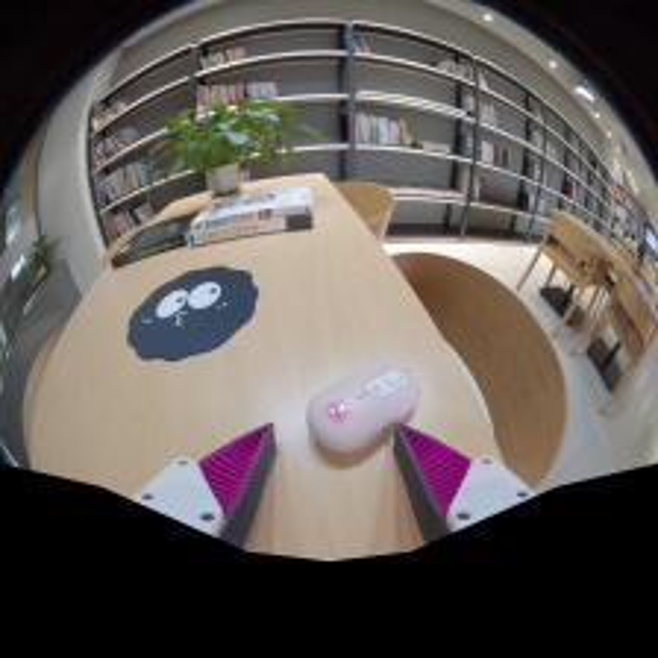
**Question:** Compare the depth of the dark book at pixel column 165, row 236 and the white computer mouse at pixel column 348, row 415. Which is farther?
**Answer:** The dark book

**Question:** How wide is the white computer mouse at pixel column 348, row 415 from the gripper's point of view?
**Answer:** Approx. 51 mm

